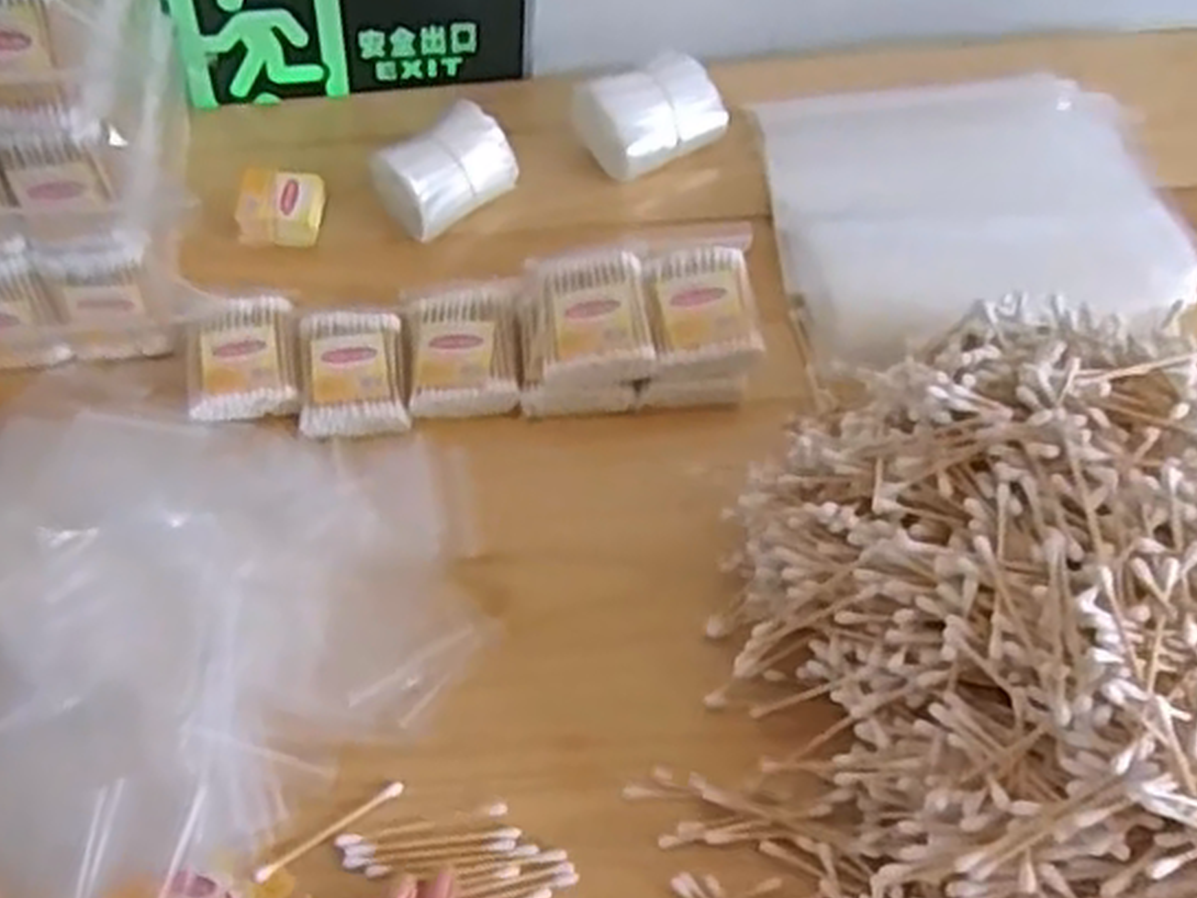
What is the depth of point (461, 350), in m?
0.64
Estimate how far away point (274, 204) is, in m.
0.71
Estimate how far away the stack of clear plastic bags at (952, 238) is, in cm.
68.6
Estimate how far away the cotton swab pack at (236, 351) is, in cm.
65.2
